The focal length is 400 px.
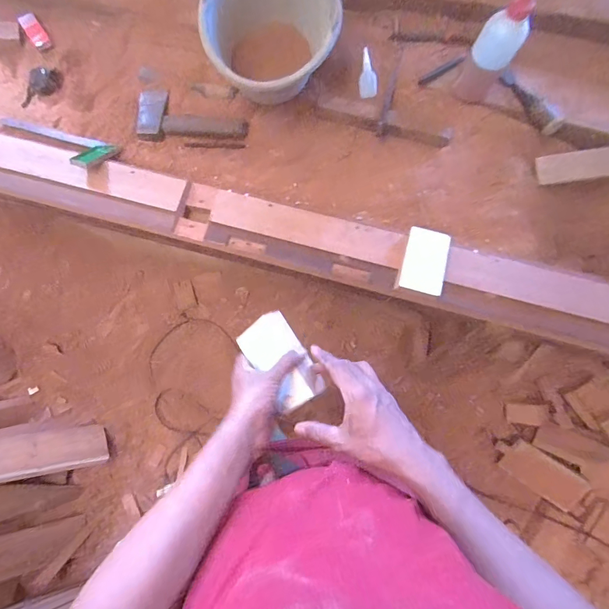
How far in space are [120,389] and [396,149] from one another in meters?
1.281

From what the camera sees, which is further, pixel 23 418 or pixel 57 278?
pixel 57 278

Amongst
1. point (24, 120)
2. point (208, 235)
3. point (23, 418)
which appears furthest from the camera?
point (23, 418)

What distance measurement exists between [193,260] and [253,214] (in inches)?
34.39

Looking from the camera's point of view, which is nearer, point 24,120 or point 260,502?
point 260,502

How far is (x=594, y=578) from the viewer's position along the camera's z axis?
4.820 feet

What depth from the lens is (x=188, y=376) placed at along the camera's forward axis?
150.3 centimetres

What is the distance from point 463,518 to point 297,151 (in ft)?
2.378

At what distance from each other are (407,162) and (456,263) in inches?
9.31

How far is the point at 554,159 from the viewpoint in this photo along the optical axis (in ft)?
2.727

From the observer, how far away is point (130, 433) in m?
1.413

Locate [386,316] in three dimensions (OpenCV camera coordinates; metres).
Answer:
(0.292, 0.041, 1.473)

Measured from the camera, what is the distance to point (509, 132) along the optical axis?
847 mm

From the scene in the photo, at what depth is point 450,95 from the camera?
855mm

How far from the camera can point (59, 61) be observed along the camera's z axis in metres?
0.943

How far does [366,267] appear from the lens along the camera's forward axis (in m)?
0.769

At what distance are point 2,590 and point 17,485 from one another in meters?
0.362

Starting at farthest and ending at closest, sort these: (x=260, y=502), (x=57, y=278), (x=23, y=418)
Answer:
(x=57, y=278)
(x=23, y=418)
(x=260, y=502)

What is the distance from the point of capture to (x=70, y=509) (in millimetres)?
1389

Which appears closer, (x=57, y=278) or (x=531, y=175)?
(x=531, y=175)

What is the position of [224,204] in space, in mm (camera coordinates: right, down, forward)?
(-164, -203, 790)

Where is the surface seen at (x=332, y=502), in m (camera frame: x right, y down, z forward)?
(0.023, 0.174, 0.355)

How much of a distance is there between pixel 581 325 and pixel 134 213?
3.020ft
